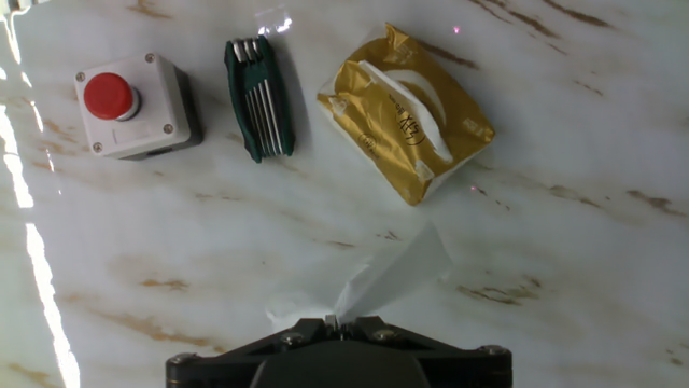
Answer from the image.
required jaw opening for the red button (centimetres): 3.5
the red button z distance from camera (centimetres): 35.8
